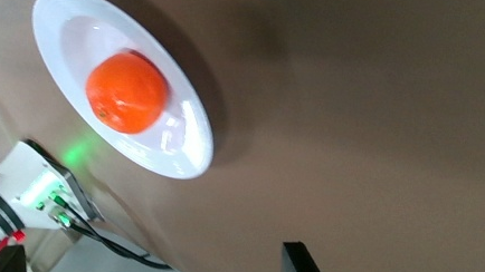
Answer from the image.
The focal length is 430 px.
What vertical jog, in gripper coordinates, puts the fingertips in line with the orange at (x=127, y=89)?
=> up: 3.8 centimeters
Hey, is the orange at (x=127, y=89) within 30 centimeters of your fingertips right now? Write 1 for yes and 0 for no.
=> 1
